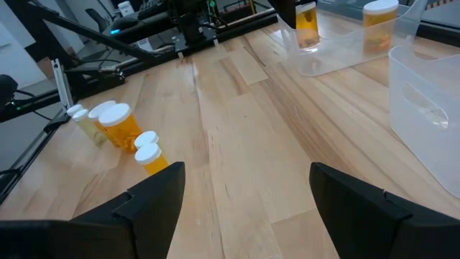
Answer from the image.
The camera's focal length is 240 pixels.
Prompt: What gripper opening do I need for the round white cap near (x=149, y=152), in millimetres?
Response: My estimate is 26 mm.

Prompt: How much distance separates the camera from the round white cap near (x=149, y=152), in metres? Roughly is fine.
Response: Roughly 0.24 m.

